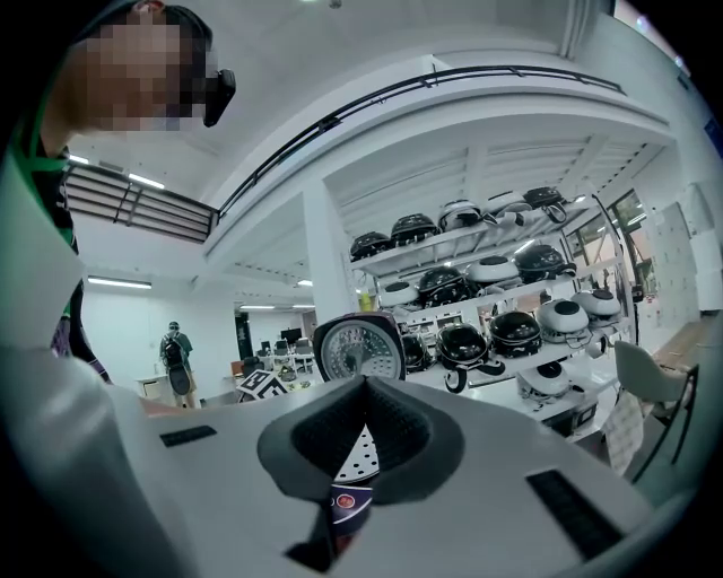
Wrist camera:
[INFO] point (489, 191) distance from lens (feet): 6.6
[INFO] the lid at pixel (359, 347) or point (462, 347) in front: lid at pixel (359, 347)
[INFO] point (401, 215) distance from lens (feet): 8.1
[INFO] point (340, 254) depth value (feet): 4.1
